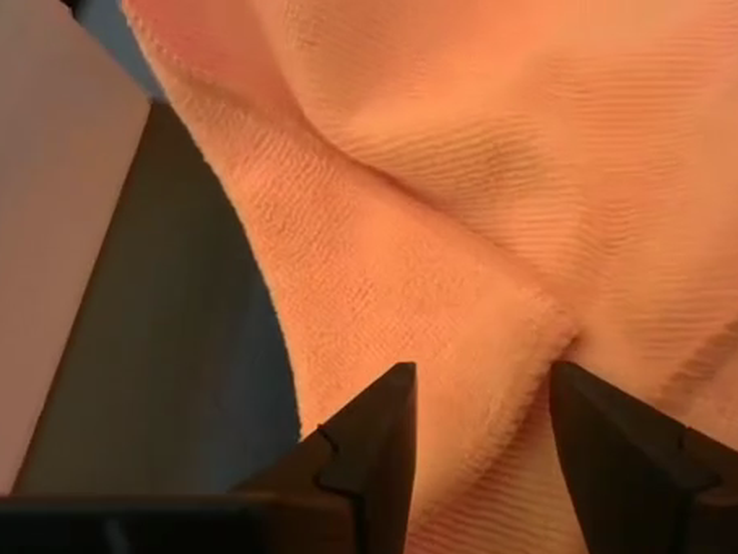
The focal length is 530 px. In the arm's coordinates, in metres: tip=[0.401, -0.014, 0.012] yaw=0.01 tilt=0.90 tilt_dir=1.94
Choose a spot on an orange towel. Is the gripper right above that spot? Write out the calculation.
Orange towel: at (620, 186)
Spot straight below the gripper: (501, 402)
Gap right in the picture ≈ 0.033 m
Gap up in the picture ≈ 0.051 m
Picture right, in the arm's axes = (cos(yaw), sin(yaw)) = (cos(0.01), sin(0.01)) = (1.000, 0.010)
Picture up, in the arm's axes = (-sin(yaw), cos(yaw)) = (-0.010, 1.000)
Move = gap right × picture right + gap up × picture up = 0.033 × (1.000, 0.010) + 0.051 × (-0.010, 1.000) = (0.032, 0.051) m
Goal = tip + move = (0.401, -0.014) + (0.032, 0.051) = (0.433, 0.037) m
Distance to move = √(0.032² + 0.051²) = 0.060 m
Lined up (within 0.02 m)? 0.060 ≥ 0.02, so no
